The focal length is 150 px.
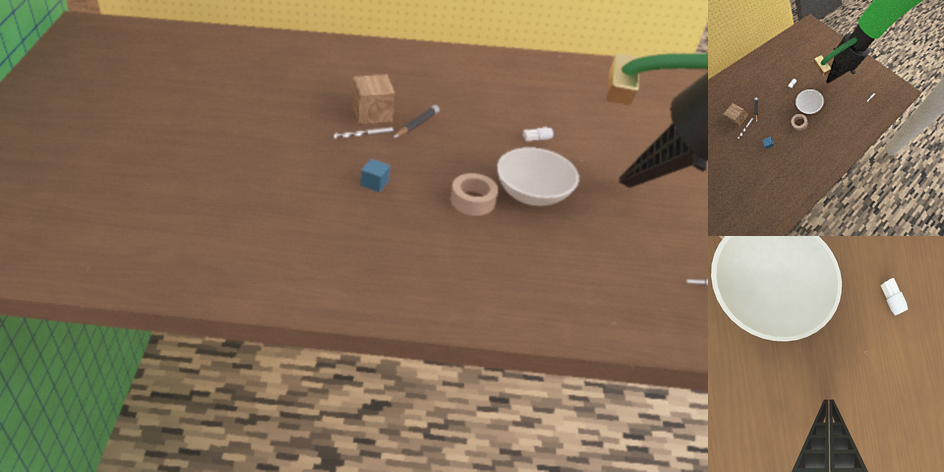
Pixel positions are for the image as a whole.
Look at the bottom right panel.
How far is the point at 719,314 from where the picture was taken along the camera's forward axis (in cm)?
12.3

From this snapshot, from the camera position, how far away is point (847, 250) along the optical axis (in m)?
0.15

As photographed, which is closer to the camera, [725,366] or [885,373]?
[725,366]

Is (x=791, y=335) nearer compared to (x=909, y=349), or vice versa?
(x=791, y=335)

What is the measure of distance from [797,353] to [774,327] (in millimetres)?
29

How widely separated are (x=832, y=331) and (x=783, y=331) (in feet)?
0.15

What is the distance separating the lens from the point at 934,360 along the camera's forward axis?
165 mm

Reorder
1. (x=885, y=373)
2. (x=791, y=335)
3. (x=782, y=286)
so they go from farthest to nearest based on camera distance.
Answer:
1. (x=885, y=373)
2. (x=782, y=286)
3. (x=791, y=335)

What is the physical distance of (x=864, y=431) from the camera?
146 millimetres

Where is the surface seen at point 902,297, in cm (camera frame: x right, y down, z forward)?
(7.3, -5.4, 14.3)

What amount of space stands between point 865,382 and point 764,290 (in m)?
0.12

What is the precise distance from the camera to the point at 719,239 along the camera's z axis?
124mm

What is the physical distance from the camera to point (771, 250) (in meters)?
0.12

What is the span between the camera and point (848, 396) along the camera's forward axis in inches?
5.65

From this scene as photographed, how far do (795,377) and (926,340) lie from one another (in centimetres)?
14.3

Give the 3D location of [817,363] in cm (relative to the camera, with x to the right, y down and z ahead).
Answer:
(-0.8, 0.9, 13.8)

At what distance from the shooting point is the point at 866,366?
14.8 centimetres

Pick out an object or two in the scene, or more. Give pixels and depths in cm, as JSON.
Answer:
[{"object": "plug", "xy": [894, 297], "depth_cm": 14.2}, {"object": "bowl", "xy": [776, 284], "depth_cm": 12.9}]
